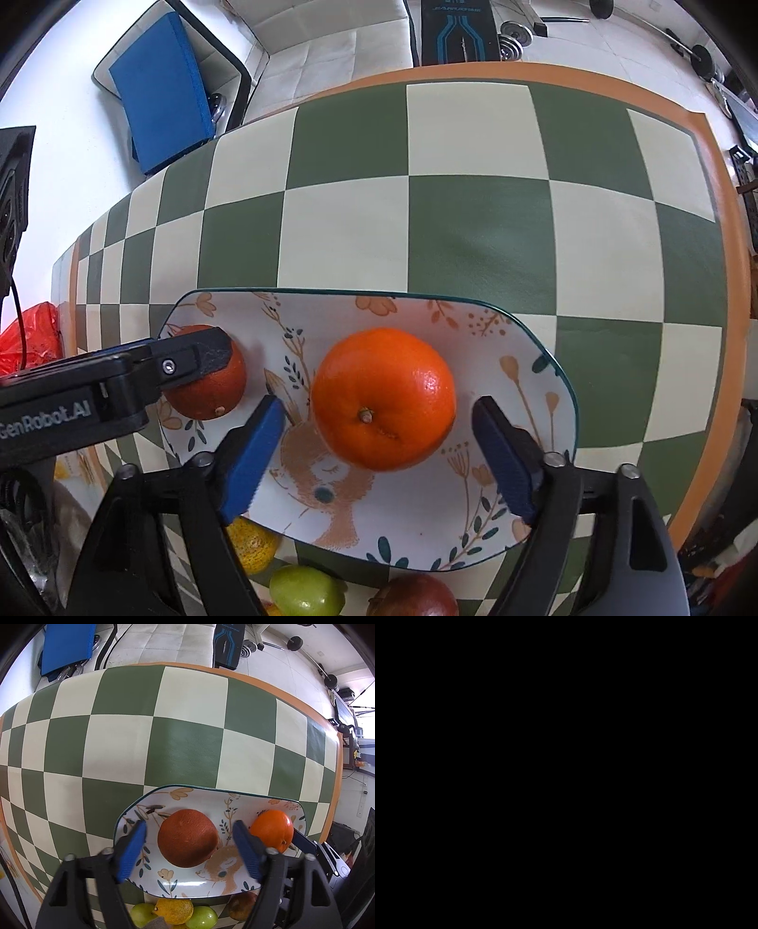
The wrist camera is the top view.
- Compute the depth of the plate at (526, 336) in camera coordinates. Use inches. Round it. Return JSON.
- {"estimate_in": 4}
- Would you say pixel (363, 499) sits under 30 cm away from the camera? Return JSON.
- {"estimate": true}
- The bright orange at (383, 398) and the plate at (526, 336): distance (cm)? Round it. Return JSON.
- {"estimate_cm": 6}
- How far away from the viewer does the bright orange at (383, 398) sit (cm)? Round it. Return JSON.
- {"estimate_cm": 10}
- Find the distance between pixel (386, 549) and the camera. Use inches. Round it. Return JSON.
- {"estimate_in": 5}
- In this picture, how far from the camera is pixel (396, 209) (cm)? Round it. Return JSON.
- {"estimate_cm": 15}
